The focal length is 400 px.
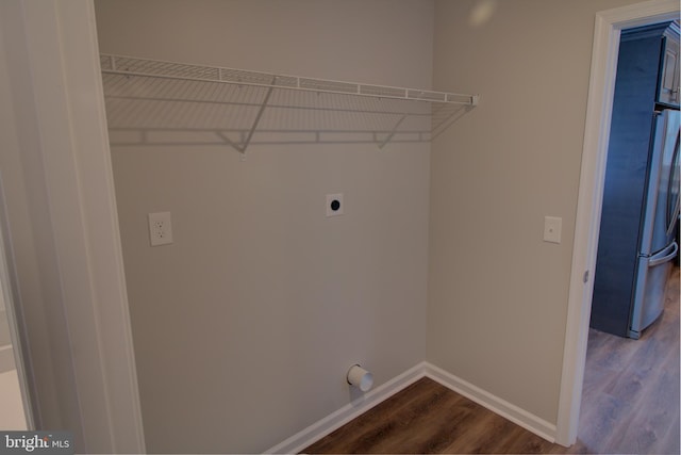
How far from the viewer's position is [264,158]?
1.66 m

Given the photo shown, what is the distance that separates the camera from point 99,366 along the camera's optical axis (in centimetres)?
49

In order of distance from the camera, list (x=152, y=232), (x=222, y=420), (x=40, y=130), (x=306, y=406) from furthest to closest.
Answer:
1. (x=306, y=406)
2. (x=222, y=420)
3. (x=152, y=232)
4. (x=40, y=130)

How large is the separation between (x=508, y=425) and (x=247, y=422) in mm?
1404

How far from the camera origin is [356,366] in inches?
87.3

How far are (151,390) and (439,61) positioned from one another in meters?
2.16

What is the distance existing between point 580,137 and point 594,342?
2083 millimetres

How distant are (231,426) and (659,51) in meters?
3.51

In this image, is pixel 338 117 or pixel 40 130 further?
pixel 338 117

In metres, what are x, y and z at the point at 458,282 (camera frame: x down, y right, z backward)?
(0.33, 0.71, -2.39)

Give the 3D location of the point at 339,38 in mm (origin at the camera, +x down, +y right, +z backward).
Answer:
(-874, -2, -1847)

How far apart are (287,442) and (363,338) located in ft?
2.13

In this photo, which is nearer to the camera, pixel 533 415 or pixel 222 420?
pixel 222 420

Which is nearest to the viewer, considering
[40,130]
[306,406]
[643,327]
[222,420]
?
[40,130]

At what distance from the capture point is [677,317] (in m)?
3.55

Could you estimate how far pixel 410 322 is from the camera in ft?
8.25

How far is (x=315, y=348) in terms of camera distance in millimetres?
2016

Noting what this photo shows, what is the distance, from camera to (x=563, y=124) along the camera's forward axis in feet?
5.99

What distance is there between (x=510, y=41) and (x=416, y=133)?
0.64 metres

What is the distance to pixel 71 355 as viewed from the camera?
1.54 feet

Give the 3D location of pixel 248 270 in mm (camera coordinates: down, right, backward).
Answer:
(181, -392, -1695)

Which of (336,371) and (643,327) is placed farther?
(643,327)

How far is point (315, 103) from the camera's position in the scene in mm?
1809
